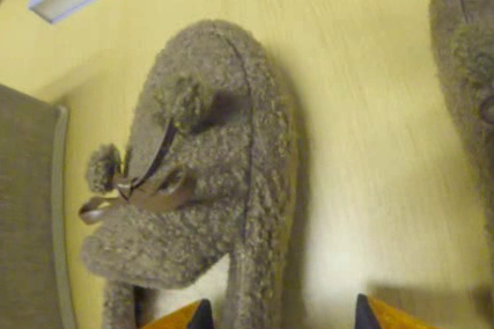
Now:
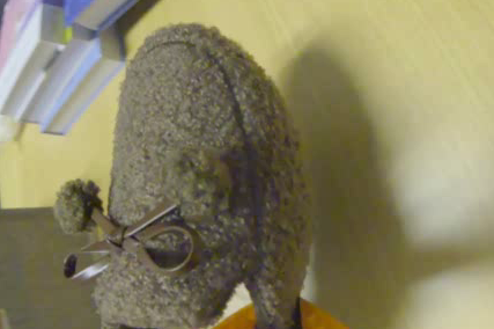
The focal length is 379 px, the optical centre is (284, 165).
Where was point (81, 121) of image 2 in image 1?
[89, 8]
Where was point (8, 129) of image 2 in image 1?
out of view
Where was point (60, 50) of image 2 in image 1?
out of view
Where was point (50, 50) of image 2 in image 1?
out of view
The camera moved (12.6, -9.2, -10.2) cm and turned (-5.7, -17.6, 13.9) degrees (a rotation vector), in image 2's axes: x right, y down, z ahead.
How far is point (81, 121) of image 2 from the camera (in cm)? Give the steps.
In image 1: (89, 8)
Lens distortion: too large to triangulate
Depth by eye ≈ 40.9 cm
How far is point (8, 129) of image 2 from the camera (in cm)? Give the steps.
In image 1: out of view, so can't triangulate
Depth by eye ≈ 51.9 cm
